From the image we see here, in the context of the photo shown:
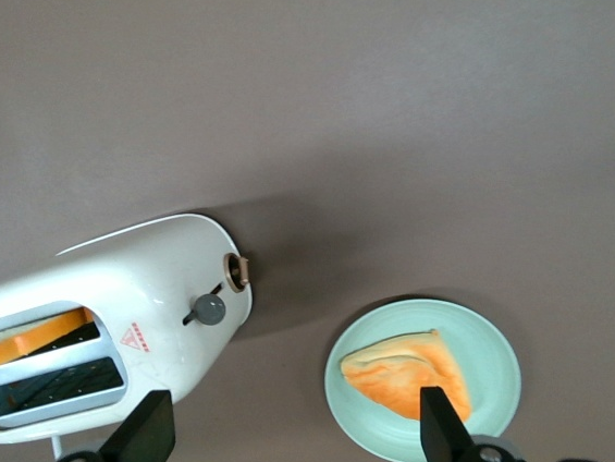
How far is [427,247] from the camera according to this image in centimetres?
41.8

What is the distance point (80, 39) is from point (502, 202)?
0.440 meters

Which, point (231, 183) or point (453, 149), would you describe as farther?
point (231, 183)

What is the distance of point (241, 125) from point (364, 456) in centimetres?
40.2

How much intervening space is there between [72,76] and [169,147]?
0.118m

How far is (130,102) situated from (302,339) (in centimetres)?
30.4

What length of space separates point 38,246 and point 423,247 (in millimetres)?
427

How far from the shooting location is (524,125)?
0.377m

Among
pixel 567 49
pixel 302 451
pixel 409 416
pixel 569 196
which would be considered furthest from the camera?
pixel 302 451

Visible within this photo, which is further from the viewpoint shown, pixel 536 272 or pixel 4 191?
pixel 4 191

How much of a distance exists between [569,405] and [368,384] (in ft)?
0.744

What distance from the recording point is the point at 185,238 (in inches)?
14.56

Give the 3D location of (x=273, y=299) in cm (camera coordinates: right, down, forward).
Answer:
(-3.6, 7.4, 45.8)

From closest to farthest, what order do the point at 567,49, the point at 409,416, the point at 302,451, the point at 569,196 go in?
the point at 567,49 < the point at 569,196 < the point at 409,416 < the point at 302,451

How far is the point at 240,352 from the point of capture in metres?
0.480

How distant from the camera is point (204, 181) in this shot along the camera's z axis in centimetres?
43.7

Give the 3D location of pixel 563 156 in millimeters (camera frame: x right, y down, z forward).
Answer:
(237, -69, 378)

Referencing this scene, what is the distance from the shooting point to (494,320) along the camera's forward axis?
42.5cm

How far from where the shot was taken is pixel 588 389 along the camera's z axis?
42.8cm

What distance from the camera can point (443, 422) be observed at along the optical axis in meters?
0.111

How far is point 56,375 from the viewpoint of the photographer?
33.9 cm

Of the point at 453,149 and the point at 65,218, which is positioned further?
the point at 65,218

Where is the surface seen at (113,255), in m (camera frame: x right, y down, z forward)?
(-0.142, 0.018, 0.312)
